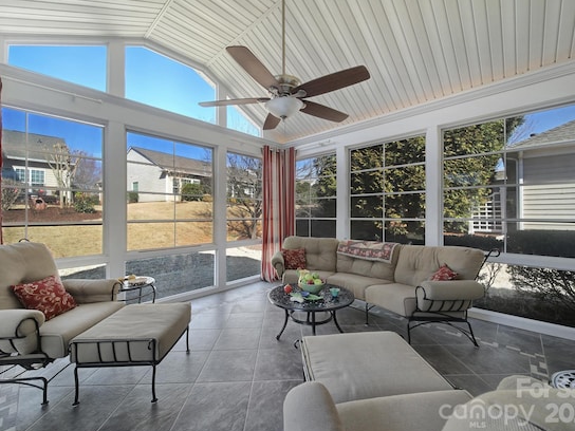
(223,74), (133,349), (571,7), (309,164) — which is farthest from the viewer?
(309,164)

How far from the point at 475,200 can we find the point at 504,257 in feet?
2.48

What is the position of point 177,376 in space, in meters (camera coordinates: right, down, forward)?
(-0.88, 1.29, 2.08)

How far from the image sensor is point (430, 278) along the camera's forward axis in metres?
2.91

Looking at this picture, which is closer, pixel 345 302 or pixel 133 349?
pixel 133 349

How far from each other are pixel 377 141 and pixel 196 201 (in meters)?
3.12

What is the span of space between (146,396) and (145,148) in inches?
121

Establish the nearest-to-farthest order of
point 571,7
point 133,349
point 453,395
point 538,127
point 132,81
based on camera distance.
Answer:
point 453,395, point 133,349, point 571,7, point 538,127, point 132,81

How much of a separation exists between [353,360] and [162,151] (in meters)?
3.74

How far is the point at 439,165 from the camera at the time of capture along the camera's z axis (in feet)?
11.6

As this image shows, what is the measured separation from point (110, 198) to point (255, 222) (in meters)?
2.49

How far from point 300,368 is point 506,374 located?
1622 mm

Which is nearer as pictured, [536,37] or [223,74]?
[536,37]

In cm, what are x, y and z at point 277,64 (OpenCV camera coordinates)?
(-14, -215, 369)

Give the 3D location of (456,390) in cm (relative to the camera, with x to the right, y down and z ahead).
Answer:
(79, 82, 121)

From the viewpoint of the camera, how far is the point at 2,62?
2.56 metres

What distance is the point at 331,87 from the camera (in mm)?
2164

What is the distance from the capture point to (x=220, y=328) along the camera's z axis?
298 cm

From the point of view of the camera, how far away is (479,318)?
3181 mm

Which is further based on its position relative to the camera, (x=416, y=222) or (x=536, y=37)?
(x=416, y=222)

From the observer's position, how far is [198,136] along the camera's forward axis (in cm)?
413

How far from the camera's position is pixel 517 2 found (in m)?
2.35

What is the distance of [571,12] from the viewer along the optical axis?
2.29 metres
